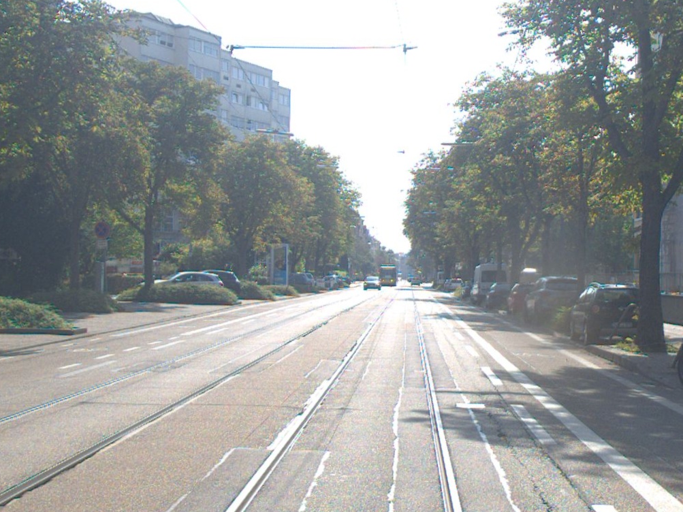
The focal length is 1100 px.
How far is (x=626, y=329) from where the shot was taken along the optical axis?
27.0 meters

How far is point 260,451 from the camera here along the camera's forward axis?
9.84 meters

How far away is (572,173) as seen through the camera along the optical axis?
40929 millimetres

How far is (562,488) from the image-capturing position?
8018 mm

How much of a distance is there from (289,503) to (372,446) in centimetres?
272

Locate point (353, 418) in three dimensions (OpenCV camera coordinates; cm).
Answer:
(14, 172, 1219)

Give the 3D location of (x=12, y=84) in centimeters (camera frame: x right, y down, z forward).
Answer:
(-778, -388, 2685)

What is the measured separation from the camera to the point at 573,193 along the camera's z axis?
33631 mm

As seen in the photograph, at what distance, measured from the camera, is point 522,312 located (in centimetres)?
4362

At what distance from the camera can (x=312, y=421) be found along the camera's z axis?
11.9 meters

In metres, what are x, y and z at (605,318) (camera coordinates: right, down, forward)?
(6.60, 1.51, 27.16)

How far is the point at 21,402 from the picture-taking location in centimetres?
1353

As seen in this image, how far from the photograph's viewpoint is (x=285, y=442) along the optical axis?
10.5 meters

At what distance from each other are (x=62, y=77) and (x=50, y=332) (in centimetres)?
599

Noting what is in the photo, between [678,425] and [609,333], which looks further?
[609,333]

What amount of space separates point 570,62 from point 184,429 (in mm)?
17910

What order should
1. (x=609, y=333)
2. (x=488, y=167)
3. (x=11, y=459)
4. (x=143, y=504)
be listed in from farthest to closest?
(x=488, y=167) > (x=609, y=333) > (x=11, y=459) > (x=143, y=504)

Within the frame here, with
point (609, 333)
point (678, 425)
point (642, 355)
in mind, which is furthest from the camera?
point (609, 333)

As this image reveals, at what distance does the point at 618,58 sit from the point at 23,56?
1443 cm

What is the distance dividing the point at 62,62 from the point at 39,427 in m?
16.4

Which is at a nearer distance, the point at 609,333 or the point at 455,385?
the point at 455,385

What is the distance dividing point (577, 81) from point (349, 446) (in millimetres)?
17927

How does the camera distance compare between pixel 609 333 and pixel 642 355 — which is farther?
pixel 609 333
